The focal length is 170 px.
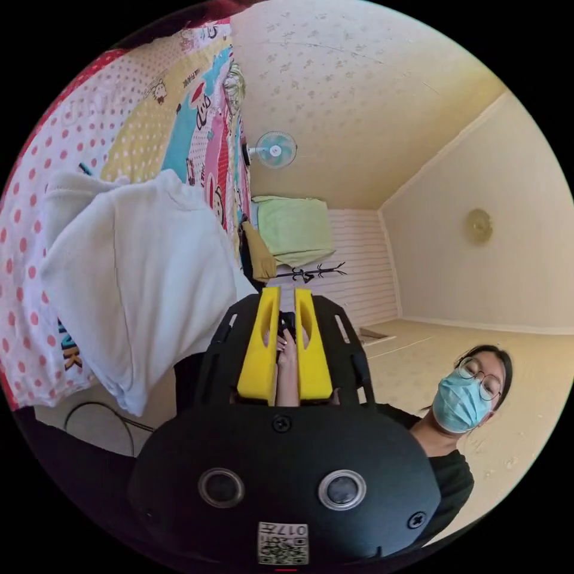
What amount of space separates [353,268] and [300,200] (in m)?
1.269

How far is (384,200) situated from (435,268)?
136.2 cm

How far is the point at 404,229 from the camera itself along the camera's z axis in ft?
7.007

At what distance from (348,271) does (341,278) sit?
0.566 ft

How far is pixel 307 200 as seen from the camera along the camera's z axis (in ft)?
6.849

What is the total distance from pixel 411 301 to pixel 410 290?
0.172 m

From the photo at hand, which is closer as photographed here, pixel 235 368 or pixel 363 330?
pixel 235 368

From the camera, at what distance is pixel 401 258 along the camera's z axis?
2.347m

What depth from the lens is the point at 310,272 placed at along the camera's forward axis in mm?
2272

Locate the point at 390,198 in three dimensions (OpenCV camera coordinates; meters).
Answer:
(1.639, -1.541, 2.219)

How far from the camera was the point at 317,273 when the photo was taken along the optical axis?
2.314 metres

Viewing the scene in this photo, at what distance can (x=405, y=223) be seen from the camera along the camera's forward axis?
6.806 ft

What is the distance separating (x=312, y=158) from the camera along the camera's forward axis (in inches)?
56.02

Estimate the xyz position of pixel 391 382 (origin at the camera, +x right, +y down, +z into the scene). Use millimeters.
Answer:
(687, 603, 929)

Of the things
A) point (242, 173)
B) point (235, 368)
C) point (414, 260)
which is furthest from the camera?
point (414, 260)

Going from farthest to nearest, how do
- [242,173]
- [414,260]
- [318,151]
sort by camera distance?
[414,260] > [318,151] > [242,173]

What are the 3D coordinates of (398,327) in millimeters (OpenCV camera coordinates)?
(1563, 485, 2111)

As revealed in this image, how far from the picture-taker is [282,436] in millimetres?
43

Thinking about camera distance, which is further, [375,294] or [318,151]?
[375,294]

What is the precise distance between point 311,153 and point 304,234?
0.967 meters

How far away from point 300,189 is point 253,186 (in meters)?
0.589

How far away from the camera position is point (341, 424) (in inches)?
1.77
